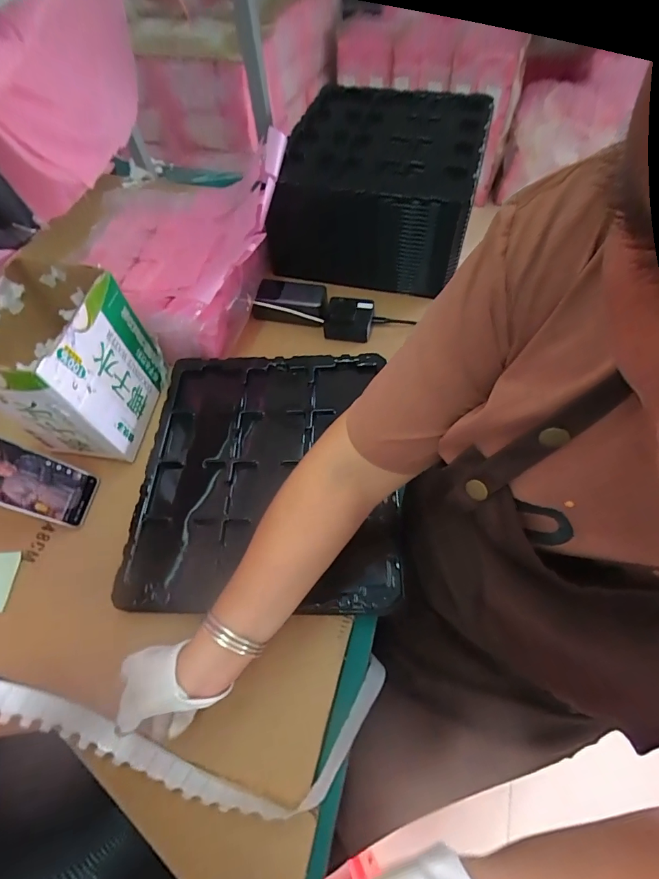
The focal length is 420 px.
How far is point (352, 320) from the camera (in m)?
0.703
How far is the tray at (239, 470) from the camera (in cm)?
59.1
